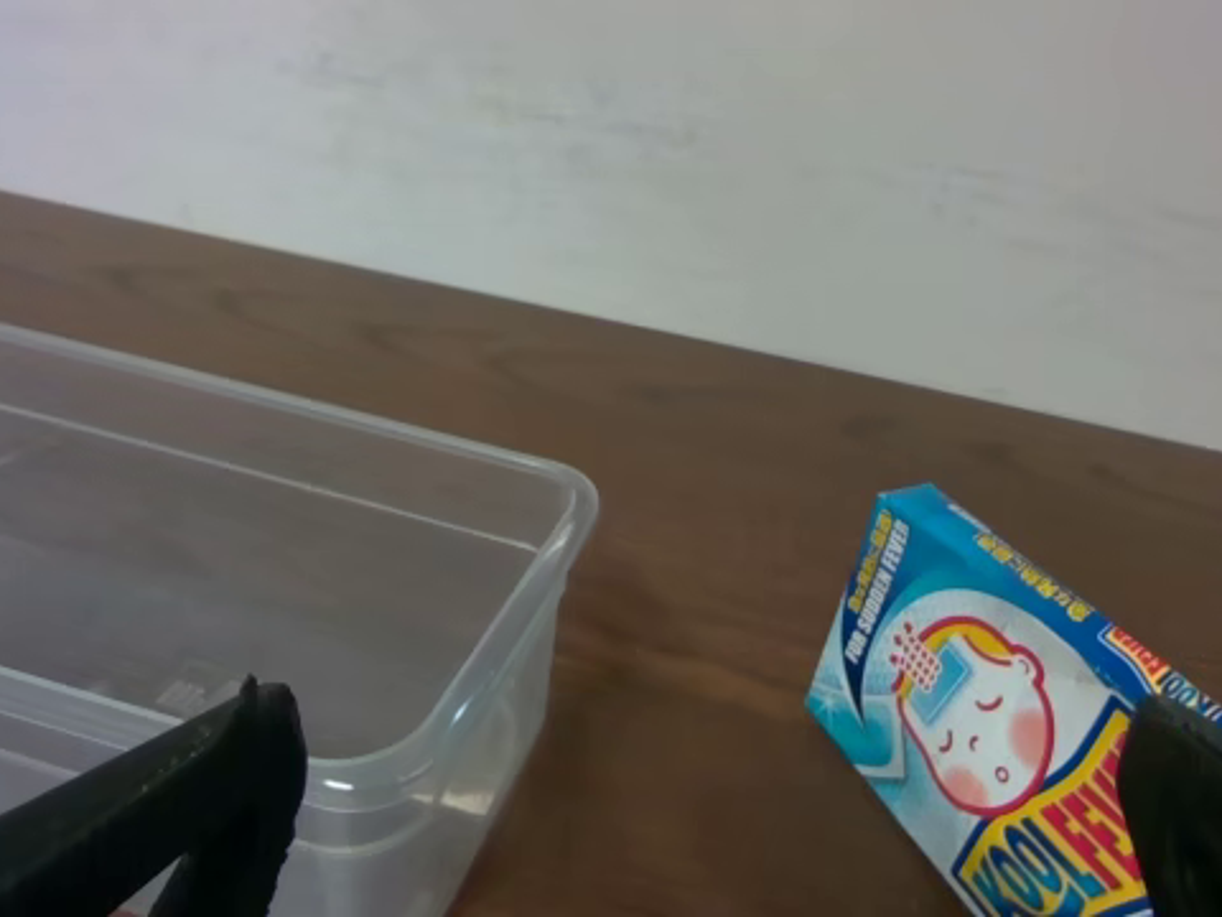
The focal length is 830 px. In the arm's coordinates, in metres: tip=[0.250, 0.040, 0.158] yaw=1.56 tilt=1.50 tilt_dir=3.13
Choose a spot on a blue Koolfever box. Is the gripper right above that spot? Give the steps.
Blue Koolfever box: at (1022, 739)
Spot straight below the gripper: below the picture
Gap right in the picture ≈ 0.100 m
Gap up in the picture ≈ 0.104 m
Picture right, in the arm's axes = (cos(yaw), sin(yaw)) = (cos(1.56), sin(1.56)) = (0.011, 1.000)
Picture up, in the arm's axes = (-sin(yaw), cos(yaw)) = (-1.000, 0.011)
Move = gap right × picture right + gap up × picture up = 0.100 × (0.011, 1.000) + 0.104 × (-1.000, 0.011) = (-0.103, 0.101) m
Goal = tip + move = (0.250, 0.040) + (-0.103, 0.101) = (0.147, 0.141) m
Length of the move = √((-0.103)² + 0.101²) = 0.144 m
Lined up (within 0.02 m)? 0.144 ≥ 0.02, so no
